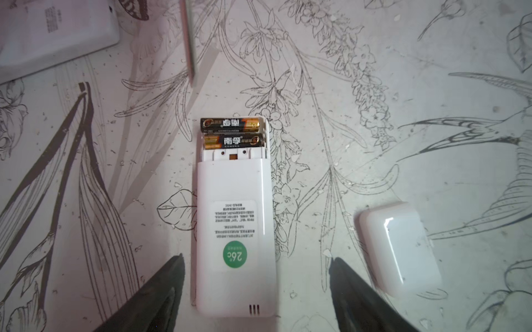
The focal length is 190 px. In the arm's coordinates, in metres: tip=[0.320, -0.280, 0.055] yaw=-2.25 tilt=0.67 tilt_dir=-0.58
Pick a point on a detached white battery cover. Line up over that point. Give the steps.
Detached white battery cover: at (398, 247)
Going straight down, the gripper lands at: (257, 255)
Offset right in the picture ≈ 0.094 m
Offset up in the picture ≈ 0.004 m
Picture right, in the arm's axes = (cos(yaw), sin(yaw)) = (cos(-2.25), sin(-2.25)) = (-0.628, -0.778)
Picture up, in the arm's axes = (-sin(yaw), cos(yaw)) = (0.778, -0.628)
Move = offset right × picture right + offset up × picture up = 0.094 × (-0.628, -0.778) + 0.004 × (0.778, -0.628) = (-0.056, -0.076) m
Target = tip + move = (0.320, -0.280) + (-0.056, -0.076) = (0.264, -0.356) m
Distance to move = √((-0.056)² + (-0.076)²) = 0.094 m
Lined up to begin with (within 0.02 m)? 0.094 ≥ 0.02, so no
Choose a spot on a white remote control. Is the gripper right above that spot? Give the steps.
White remote control: at (234, 230)
Going straight down, the gripper lands at: (257, 255)
Offset right in the picture ≈ -0.015 m
Offset up in the picture ≈ 0.015 m
Picture right, in the arm's axes = (cos(yaw), sin(yaw)) = (cos(-2.25), sin(-2.25)) = (-0.628, -0.778)
Picture up, in the arm's axes = (-sin(yaw), cos(yaw)) = (0.778, -0.628)
Move = offset right × picture right + offset up × picture up = -0.015 × (-0.628, -0.778) + 0.015 × (0.778, -0.628) = (0.021, 0.002) m
Target = tip + move = (0.320, -0.280) + (0.021, 0.002) = (0.341, -0.278) m
Distance to move = √(0.021² + 0.002²) = 0.021 m
Lined up (within 0.02 m)? 0.021 ≥ 0.02, so no
